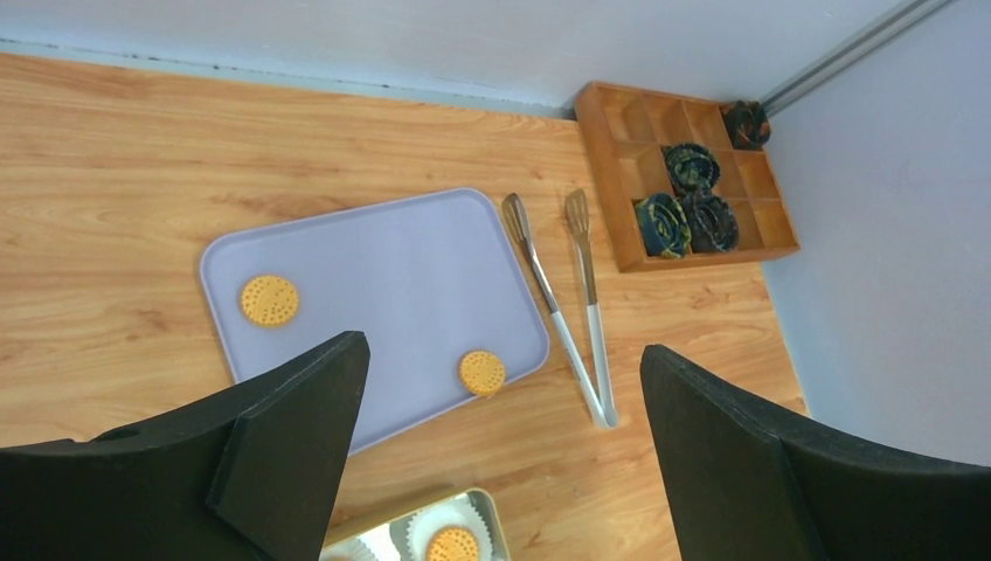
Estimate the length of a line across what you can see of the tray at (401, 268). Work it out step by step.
Physical size ≈ 30.9 cm
Edges: (230, 369), (511, 250)
Size in the image = √((511 - 230)² + (369 - 250)²) = 305 px
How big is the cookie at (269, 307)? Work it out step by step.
Physical size ≈ 4.7 cm
Edges: (269, 275), (269, 326)
Size in the image = 326 - 275 = 51 px
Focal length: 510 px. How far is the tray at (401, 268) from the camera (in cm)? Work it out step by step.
Distance = focal length × physical size / size in the image = 510 × 30.9 / 305 = 51.7 cm
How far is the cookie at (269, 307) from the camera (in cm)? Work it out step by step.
Distance = focal length × physical size / size in the image = 510 × 4.7 / 51 = 47.0 cm
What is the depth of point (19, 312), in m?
0.372
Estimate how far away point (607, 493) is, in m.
0.557
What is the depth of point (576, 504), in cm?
53.6
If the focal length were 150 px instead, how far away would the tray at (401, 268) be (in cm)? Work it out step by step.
Distance = focal length × physical size / size in the image = 150 × 30.9 / 305 = 15.2 cm
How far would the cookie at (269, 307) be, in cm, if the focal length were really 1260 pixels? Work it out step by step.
Distance = focal length × physical size / size in the image = 1260 × 4.7 / 51 = 116.1 cm
